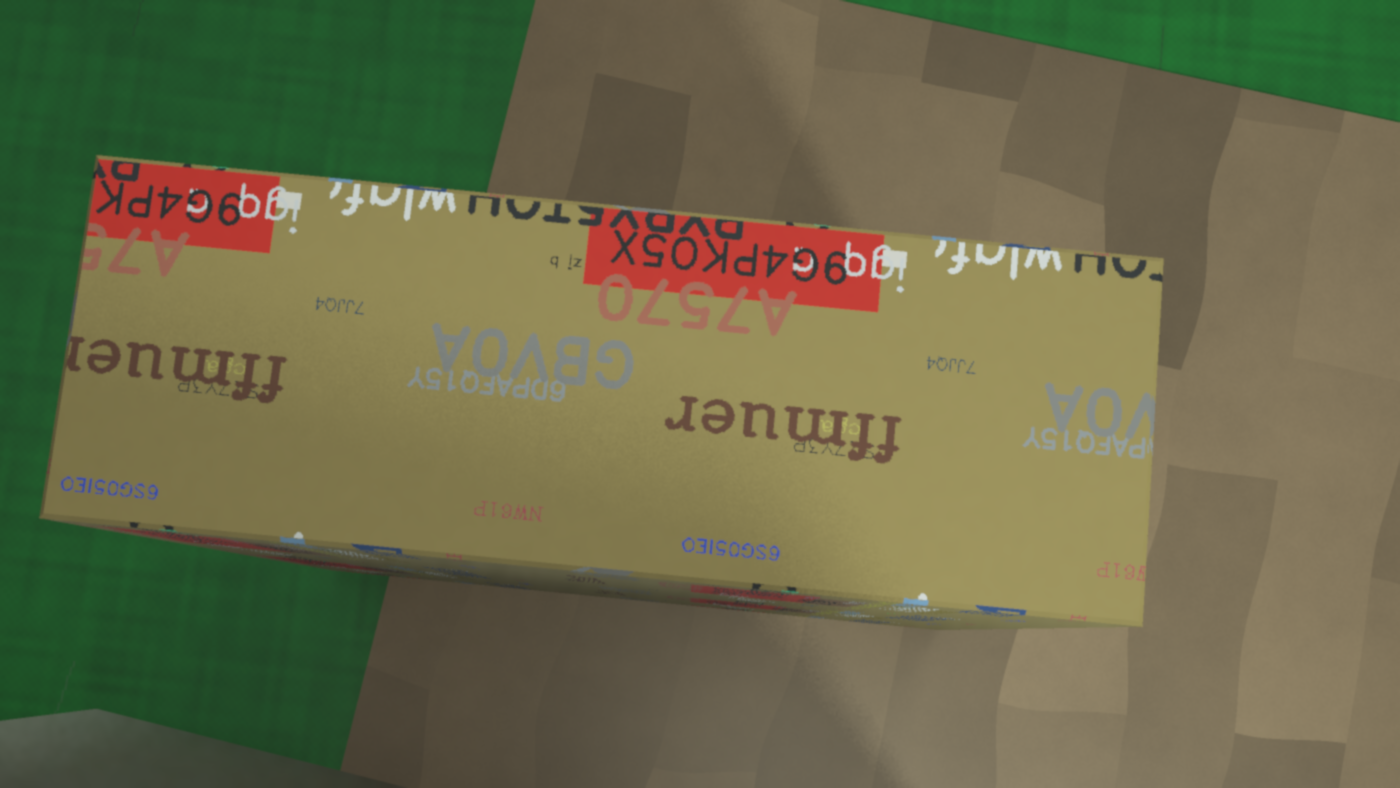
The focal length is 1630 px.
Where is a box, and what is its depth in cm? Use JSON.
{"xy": [610, 399], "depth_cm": 25.6}
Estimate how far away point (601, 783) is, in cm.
45.3
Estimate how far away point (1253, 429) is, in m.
0.469
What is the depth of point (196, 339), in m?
0.257
